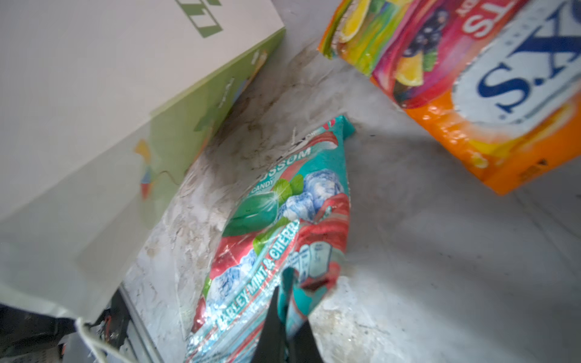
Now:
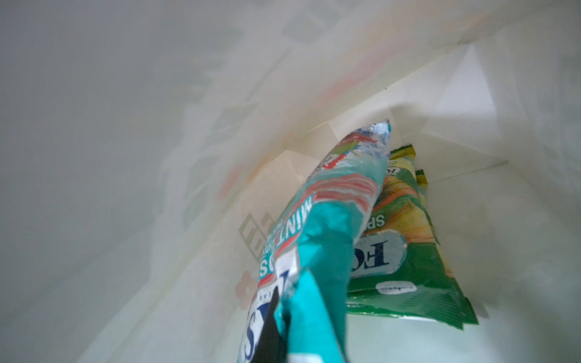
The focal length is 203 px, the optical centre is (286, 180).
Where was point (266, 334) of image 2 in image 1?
on the gripper
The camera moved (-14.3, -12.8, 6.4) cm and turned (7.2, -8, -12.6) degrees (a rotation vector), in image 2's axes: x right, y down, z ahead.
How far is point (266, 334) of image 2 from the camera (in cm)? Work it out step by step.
Same point in image 1: it moves with the camera, so can't triangulate
Depth by eye: about 6.6 cm
